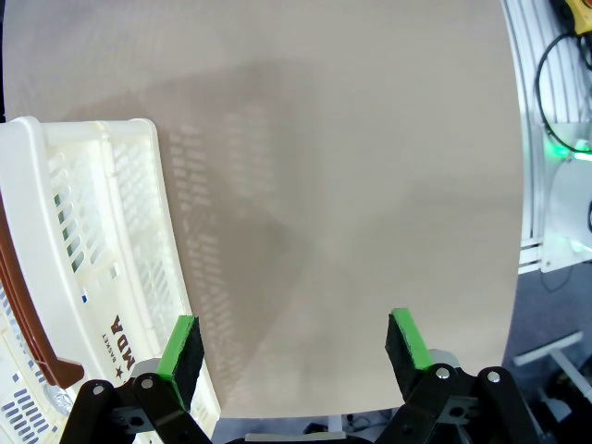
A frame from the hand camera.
I want to know how far the basket wall at (112, 232) is from the camera. 23 centimeters
What's the distance from my viewpoint to the point at (142, 255)? 27 centimeters
Please verify whether the lens is less than 20 centimeters from the point at (342, 395). no
How far does the point at (469, 101) sit from the basket wall at (112, 232)? 33 centimeters
Tell which is farther away: the point at (469, 101) or the point at (102, 370). the point at (469, 101)
Say which is nearer to the lens: the point at (177, 374) or the point at (210, 20). the point at (177, 374)
Measure the straight-line distance from the point at (142, 255) to the point at (177, 374). 20 centimeters
Depth estimate for the point at (376, 350), please. 36 centimeters
